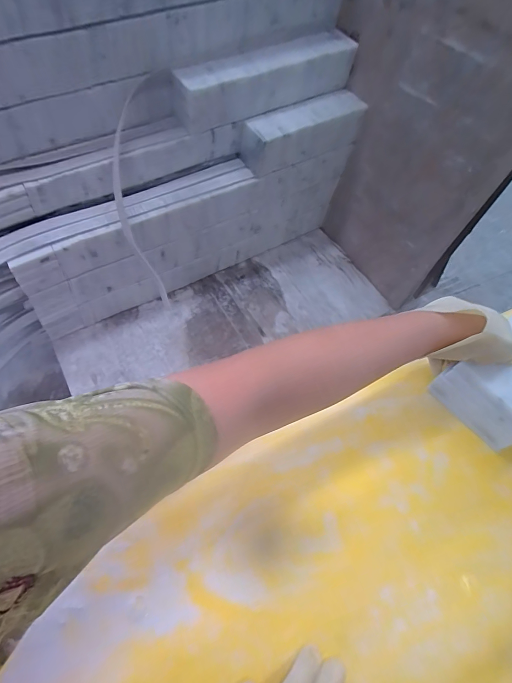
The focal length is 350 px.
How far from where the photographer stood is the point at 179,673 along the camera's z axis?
315 mm

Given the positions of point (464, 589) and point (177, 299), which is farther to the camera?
point (177, 299)

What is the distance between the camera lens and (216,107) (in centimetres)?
87.4

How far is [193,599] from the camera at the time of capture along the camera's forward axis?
34.3 centimetres

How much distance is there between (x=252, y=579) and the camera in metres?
0.35

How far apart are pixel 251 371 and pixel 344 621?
28.4 centimetres

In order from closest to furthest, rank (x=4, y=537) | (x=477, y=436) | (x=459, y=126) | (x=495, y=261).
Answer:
(x=4, y=537) < (x=477, y=436) < (x=459, y=126) < (x=495, y=261)

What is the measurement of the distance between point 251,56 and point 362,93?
344 millimetres

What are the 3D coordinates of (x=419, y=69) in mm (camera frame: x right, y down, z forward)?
(382, -636, 819)

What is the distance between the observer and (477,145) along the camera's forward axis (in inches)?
30.91

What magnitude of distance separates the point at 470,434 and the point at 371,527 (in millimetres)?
163

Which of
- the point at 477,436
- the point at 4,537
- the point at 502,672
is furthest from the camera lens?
the point at 477,436

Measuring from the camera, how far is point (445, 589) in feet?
1.13

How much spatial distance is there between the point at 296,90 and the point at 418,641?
1106mm

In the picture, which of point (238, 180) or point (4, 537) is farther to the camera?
point (238, 180)

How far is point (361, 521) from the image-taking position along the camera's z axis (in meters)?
0.37

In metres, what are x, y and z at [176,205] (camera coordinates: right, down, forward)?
(-0.210, -0.362, 0.933)

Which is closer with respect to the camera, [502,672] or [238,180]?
[502,672]

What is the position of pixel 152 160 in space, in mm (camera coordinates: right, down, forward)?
(-268, -468, 906)

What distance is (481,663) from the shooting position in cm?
31.2

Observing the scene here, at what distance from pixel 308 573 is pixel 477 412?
0.829ft

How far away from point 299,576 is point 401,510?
0.421ft

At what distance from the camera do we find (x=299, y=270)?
4.068 ft
